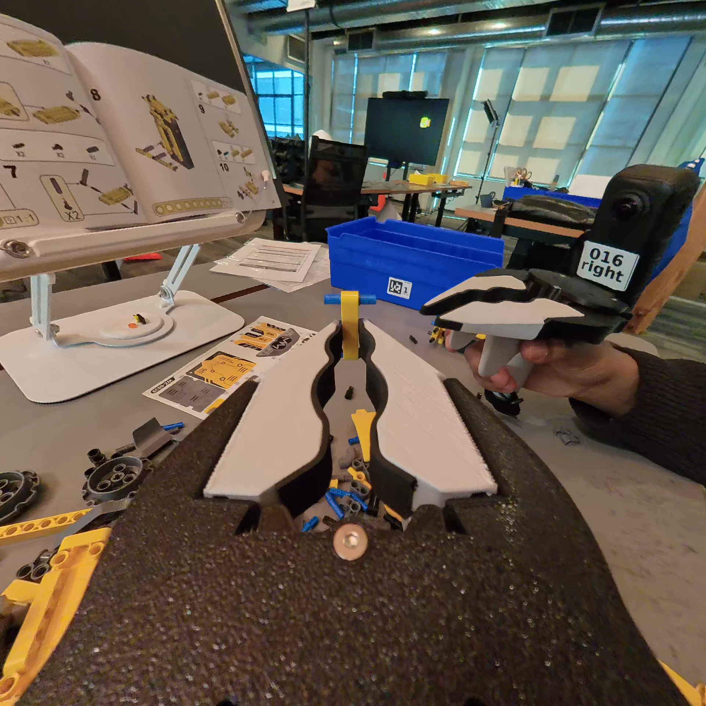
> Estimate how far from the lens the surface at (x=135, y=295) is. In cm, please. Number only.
45
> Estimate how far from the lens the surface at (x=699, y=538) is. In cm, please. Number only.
22
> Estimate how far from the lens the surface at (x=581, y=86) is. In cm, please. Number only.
486
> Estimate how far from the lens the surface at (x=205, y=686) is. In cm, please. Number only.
4
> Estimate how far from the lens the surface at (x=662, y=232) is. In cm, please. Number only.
19
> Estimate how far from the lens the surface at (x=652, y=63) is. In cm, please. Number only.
433
